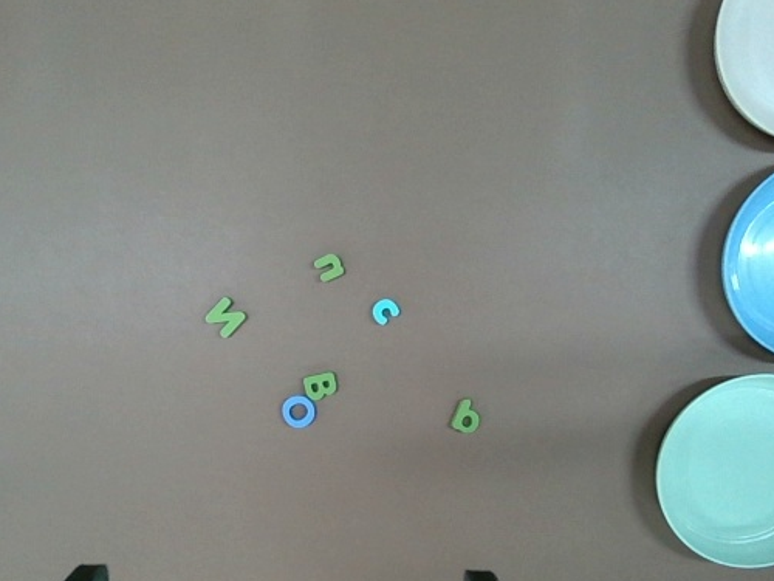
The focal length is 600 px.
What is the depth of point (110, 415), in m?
0.616
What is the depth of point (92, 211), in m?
0.593
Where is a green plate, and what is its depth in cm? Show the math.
Pixel: (739, 451)
Edges: (736, 378), (736, 566)
Size in the image = 566 - 378 = 188 px
True size ≈ 19.3 cm
Depth = focal length · true size / size in the image = 600 · 19.3 / 188 = 61.6 cm
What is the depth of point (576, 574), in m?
0.631
